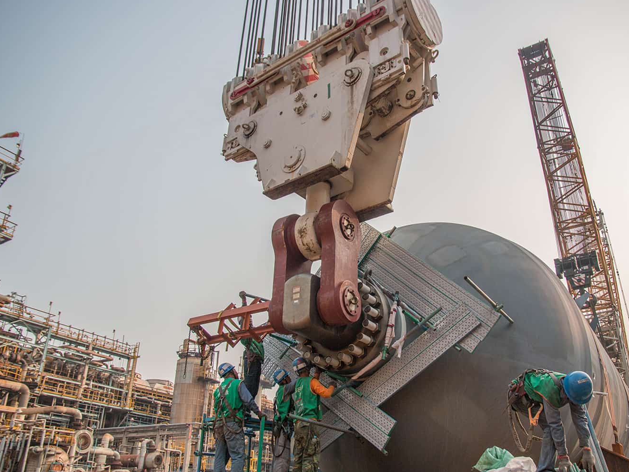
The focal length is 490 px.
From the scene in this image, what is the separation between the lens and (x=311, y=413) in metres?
5.46

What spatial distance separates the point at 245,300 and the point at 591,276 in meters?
17.6

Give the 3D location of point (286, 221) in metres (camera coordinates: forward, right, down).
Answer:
(5.78, -0.32, -0.17)

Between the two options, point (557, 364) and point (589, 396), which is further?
point (557, 364)

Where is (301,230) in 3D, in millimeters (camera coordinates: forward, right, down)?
(5549, -139, -67)

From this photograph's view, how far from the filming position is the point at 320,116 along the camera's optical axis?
236 inches

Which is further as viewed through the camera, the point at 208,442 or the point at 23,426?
the point at 208,442

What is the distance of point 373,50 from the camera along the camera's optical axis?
597 cm

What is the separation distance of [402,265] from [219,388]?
281 centimetres

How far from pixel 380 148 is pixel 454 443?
3.78 metres

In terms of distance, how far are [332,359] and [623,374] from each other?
55.4 ft

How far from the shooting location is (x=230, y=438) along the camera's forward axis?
602 centimetres

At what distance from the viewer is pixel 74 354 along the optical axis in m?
30.8

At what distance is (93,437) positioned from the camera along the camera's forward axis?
24.5 meters

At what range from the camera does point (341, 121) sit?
5774 mm

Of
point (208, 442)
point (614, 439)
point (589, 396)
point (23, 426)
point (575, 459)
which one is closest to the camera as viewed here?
point (589, 396)

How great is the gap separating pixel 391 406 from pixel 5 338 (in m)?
27.3

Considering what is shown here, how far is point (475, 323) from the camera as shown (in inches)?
204

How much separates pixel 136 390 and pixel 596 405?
3414 cm

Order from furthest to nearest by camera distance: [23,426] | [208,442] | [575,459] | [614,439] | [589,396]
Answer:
1. [208,442]
2. [23,426]
3. [614,439]
4. [575,459]
5. [589,396]

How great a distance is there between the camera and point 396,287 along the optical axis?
5951mm

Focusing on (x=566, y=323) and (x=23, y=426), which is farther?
(x=23, y=426)

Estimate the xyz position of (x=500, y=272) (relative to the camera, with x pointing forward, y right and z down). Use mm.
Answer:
(5847, 2257, 442)
